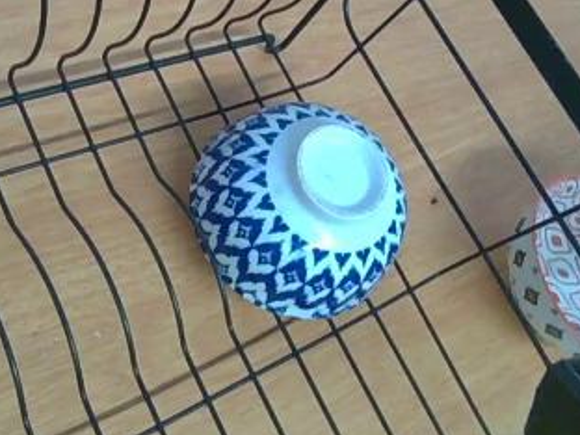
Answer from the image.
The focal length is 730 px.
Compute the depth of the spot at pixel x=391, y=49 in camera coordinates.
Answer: roughly 20 inches
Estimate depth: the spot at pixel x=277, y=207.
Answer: roughly 13 inches
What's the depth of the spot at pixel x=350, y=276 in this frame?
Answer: roughly 14 inches
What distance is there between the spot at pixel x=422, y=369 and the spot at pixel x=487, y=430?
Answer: roughly 2 inches
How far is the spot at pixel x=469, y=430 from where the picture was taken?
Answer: roughly 17 inches
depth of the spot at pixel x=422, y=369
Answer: roughly 17 inches
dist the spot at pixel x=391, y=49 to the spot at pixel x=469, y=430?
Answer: roughly 10 inches
